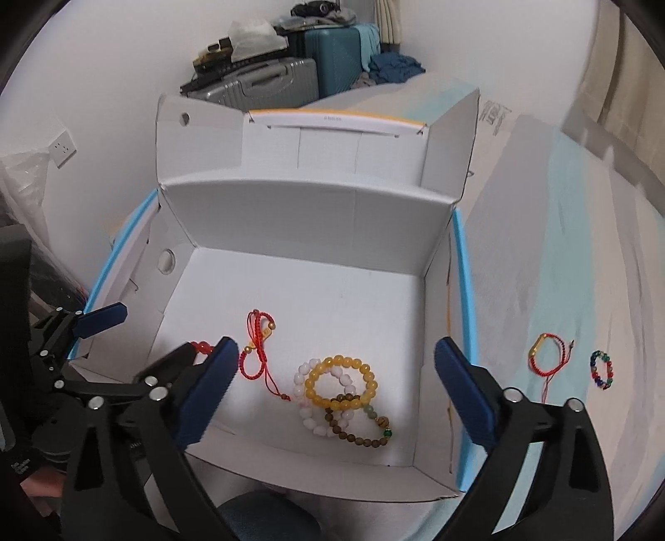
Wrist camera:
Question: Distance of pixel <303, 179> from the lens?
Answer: Pixel <303, 179> sits about 22.7 centimeters away.

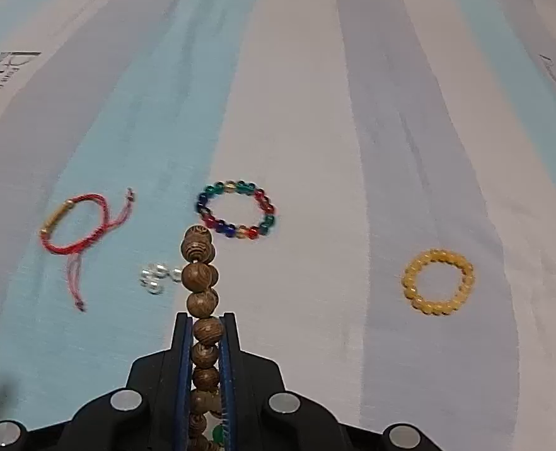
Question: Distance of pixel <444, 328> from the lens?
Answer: Pixel <444, 328> sits about 29.1 centimeters away.

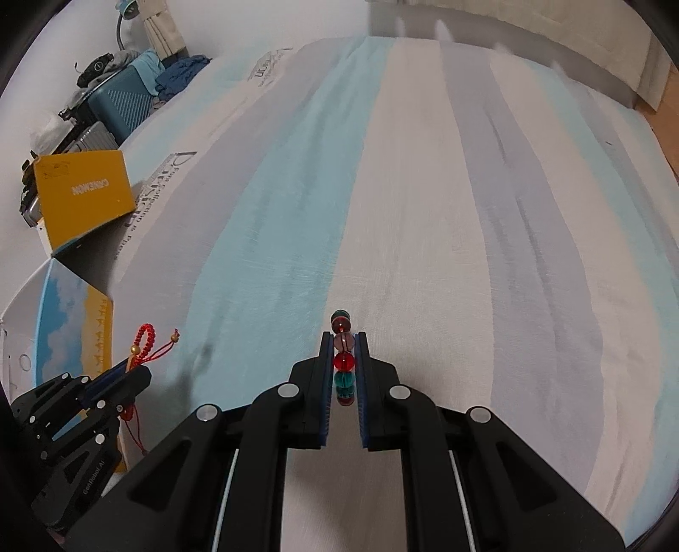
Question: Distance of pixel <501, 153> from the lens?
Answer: Pixel <501, 153> sits about 32.3 centimeters away.

